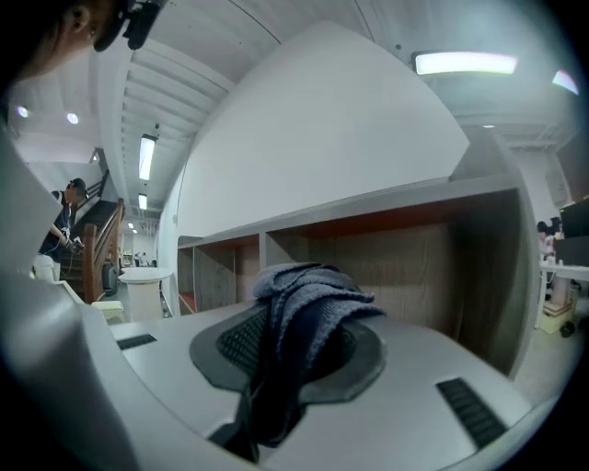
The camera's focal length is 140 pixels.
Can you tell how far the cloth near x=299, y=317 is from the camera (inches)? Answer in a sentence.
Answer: The picture puts the cloth near x=299, y=317 at a depth of 3.3 inches.
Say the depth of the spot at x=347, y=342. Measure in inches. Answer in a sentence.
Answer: Looking through the camera, the spot at x=347, y=342 is about 2.4 inches away.
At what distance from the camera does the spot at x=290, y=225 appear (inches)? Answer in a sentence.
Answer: The distance between the lens and the spot at x=290, y=225 is 5.6 inches.
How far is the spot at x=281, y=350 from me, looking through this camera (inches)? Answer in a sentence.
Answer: The spot at x=281, y=350 is at a depth of 3.3 inches.
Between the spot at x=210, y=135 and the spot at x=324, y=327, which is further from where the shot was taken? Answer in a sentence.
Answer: For the spot at x=324, y=327 versus the spot at x=210, y=135, the deeper object is the spot at x=210, y=135.
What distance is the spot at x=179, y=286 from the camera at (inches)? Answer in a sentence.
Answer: From the lens, the spot at x=179, y=286 is about 20.0 inches away.
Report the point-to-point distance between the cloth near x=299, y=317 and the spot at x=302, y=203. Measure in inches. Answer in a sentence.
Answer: Between the cloth near x=299, y=317 and the spot at x=302, y=203, the distance is 10.1 inches.
